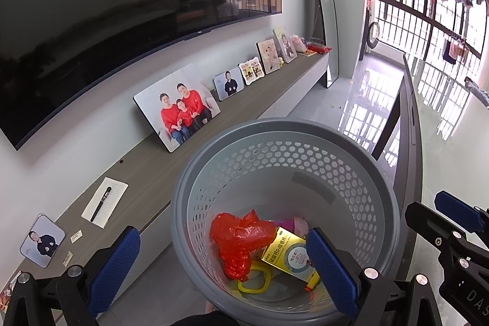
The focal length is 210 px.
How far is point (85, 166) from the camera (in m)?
0.625
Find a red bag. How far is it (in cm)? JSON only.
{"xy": [237, 236], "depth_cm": 26.5}
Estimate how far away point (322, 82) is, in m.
1.693
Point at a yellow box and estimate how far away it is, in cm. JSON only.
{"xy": [286, 254], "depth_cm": 31.4}
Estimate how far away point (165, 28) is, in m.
0.543
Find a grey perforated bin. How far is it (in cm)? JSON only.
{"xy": [284, 168], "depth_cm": 34.0}
